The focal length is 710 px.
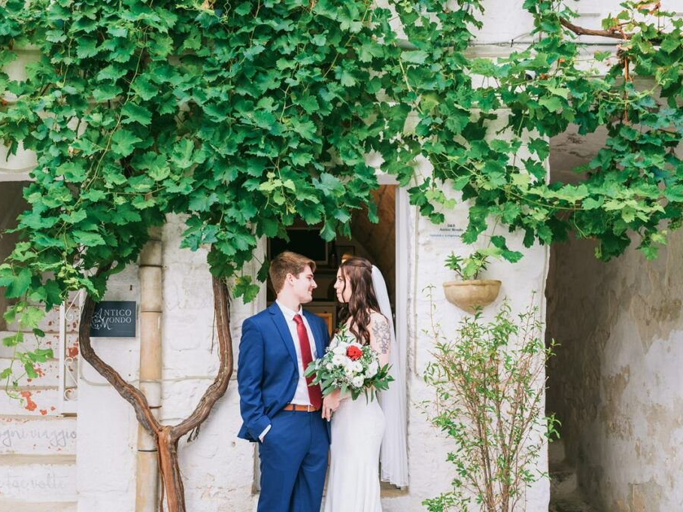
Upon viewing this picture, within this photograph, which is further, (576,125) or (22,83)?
(576,125)

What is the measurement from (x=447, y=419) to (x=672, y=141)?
7.33 feet

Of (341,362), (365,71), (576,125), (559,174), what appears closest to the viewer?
(341,362)

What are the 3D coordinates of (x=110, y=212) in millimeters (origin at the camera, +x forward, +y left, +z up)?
(4115, 1355, 255)

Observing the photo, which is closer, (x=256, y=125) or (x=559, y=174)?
(x=256, y=125)

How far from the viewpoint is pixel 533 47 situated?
4336 mm

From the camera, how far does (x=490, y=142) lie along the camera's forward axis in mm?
4401

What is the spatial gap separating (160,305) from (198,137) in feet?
3.53

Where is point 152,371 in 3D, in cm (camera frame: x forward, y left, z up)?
(436, 117, -71)

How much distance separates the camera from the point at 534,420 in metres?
4.17

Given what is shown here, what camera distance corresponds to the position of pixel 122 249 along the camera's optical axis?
13.9 feet

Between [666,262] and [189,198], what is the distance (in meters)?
3.44

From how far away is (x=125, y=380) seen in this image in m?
4.46

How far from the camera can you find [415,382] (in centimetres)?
446

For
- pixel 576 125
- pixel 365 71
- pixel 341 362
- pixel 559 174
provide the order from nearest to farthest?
1. pixel 341 362
2. pixel 365 71
3. pixel 576 125
4. pixel 559 174

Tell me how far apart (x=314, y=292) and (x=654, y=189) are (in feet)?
16.1

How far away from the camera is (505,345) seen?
170 inches

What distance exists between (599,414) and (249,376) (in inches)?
144

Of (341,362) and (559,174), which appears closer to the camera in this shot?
(341,362)

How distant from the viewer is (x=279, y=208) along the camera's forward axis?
13.6 feet

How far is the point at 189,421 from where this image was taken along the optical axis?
14.1 feet

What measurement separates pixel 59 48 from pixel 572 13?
3.14 meters

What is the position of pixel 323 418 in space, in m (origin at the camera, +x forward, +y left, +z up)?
(3.92, 0.10, -0.90)
